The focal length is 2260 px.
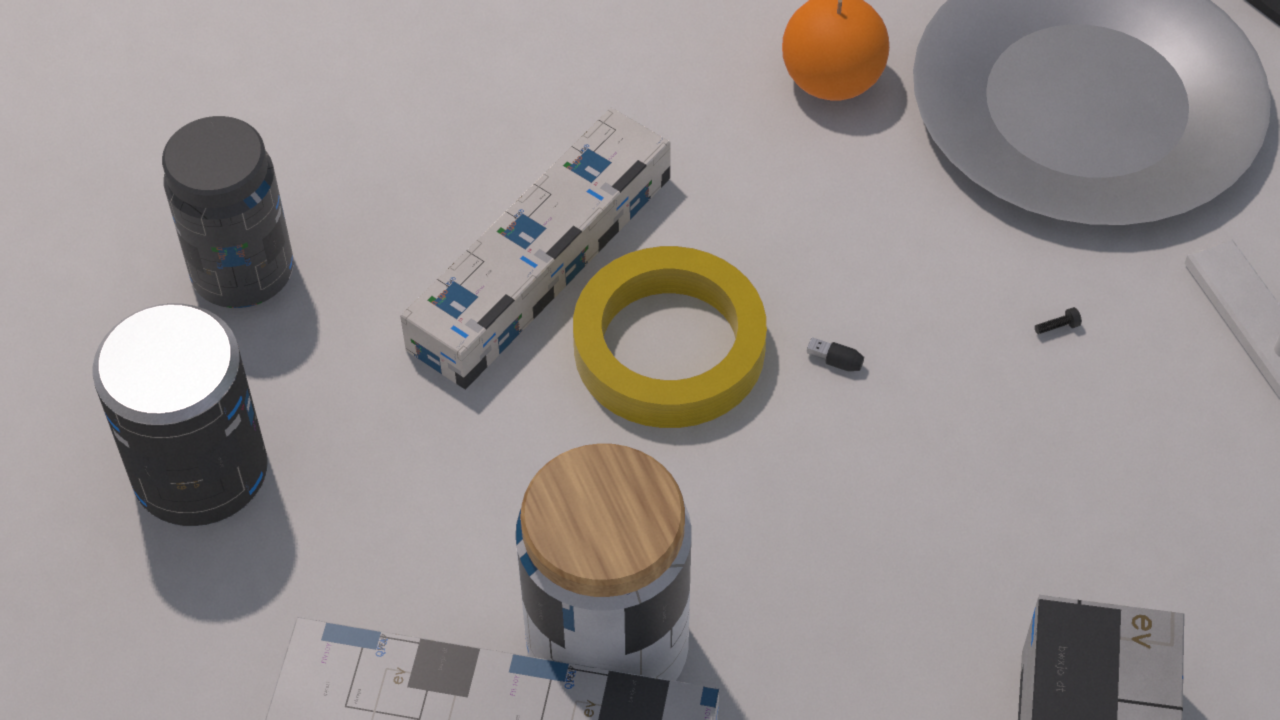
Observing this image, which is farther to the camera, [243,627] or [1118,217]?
[1118,217]

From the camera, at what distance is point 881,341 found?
1279 mm

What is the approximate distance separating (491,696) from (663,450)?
20.6 cm

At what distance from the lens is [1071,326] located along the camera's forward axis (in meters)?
1.281

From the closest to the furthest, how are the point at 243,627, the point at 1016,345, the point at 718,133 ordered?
the point at 243,627 → the point at 1016,345 → the point at 718,133

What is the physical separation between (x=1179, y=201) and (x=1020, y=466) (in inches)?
7.95

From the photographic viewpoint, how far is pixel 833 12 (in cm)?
134.1

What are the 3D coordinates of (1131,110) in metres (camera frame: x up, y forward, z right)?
(0.151, 1.369, 0.298)

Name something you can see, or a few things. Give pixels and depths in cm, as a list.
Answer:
- bolt [1060, 321]: 127.7 cm
- jar [227, 211]: 121.9 cm

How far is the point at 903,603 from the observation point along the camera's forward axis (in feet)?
3.888

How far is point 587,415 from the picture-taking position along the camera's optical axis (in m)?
1.252

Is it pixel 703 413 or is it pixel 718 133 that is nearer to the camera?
pixel 703 413

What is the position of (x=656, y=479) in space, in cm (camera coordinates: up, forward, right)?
(-5.6, 106.8, 0.8)

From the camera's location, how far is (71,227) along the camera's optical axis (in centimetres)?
132.8

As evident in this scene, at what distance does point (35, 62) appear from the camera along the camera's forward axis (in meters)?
1.401

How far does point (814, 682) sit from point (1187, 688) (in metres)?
0.191

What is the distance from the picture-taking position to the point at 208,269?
4.133 ft

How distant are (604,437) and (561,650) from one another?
17.8cm
